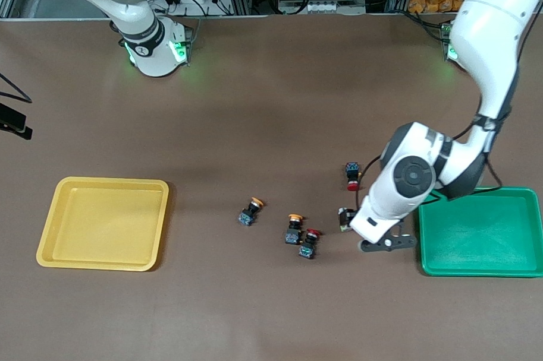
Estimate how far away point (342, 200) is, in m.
1.122
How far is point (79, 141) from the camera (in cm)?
120.2
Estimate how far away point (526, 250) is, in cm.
106.1
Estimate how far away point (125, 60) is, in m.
1.288
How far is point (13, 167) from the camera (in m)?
1.174
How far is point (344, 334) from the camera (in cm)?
99.4
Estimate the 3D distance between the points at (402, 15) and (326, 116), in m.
0.485
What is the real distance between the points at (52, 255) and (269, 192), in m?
0.625
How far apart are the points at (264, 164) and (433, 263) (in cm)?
55.7
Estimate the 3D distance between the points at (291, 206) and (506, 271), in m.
0.607
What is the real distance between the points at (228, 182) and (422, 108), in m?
0.643
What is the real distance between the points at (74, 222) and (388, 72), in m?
1.061
